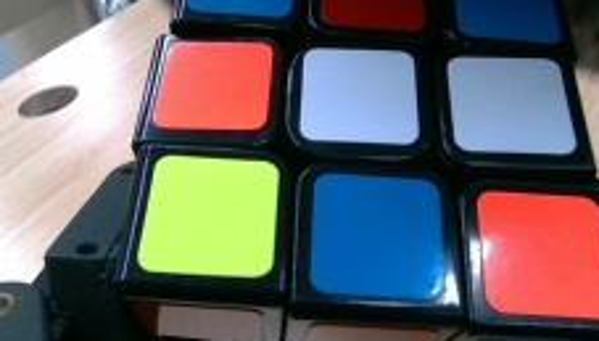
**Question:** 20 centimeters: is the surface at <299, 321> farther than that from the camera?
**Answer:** no

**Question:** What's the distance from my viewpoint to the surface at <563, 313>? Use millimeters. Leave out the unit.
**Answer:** 68

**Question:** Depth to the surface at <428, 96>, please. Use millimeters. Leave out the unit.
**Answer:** 81

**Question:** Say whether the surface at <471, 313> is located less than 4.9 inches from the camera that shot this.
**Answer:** yes

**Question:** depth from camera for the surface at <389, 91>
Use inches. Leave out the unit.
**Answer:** 3.2

